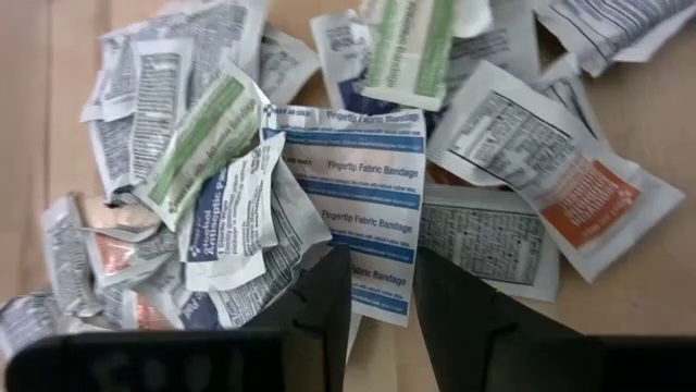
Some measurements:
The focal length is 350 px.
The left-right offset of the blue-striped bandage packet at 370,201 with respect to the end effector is 0.005 m left.
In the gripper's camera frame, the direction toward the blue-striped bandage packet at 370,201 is up.
